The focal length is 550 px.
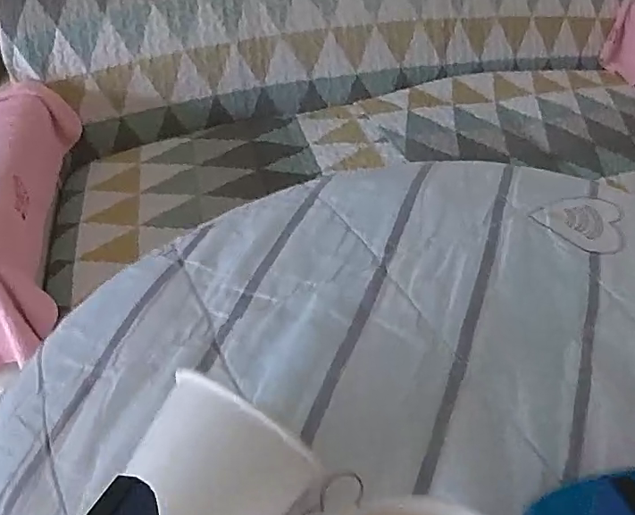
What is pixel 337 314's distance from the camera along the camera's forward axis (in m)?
0.30

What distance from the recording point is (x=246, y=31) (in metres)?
1.11

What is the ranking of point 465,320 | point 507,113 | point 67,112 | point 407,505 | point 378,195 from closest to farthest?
point 407,505 → point 465,320 → point 378,195 → point 67,112 → point 507,113

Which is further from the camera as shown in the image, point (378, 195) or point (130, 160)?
point (130, 160)

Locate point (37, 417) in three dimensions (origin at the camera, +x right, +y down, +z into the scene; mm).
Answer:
(-158, 83, 269)

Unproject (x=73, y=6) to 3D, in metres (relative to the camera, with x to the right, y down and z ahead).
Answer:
(-0.520, -0.540, 0.999)

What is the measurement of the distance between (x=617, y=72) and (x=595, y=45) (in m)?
0.10

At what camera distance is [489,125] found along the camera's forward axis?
3.654 feet

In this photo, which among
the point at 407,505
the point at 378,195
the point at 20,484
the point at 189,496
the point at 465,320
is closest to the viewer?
the point at 407,505

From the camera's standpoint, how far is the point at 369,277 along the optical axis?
32.3cm

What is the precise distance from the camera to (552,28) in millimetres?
1253

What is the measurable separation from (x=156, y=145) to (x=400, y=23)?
605 mm

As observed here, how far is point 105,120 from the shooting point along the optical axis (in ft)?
3.65

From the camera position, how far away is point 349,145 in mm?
1075

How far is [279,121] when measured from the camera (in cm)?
118.4

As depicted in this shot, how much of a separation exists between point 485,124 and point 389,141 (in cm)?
22.4

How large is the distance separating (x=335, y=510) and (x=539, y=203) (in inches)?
10.06

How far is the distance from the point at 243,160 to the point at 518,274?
0.83 meters

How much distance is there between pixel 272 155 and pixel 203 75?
0.25m

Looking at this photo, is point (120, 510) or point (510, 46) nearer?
point (120, 510)

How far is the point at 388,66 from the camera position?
1.22 metres

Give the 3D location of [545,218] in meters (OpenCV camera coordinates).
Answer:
(0.154, -0.030, 0.352)

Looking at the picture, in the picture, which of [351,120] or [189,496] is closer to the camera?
[189,496]
